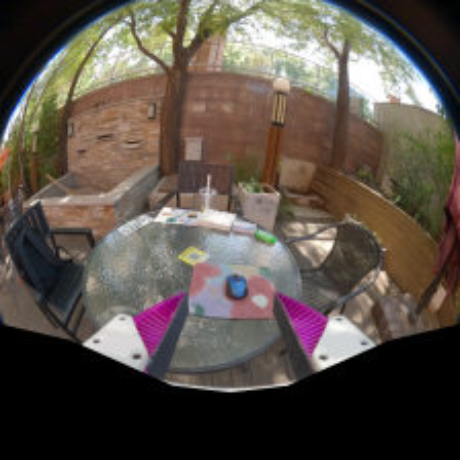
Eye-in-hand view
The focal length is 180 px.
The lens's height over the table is 41.1 centimeters.
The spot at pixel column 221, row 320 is 0.0 centimeters above the table.
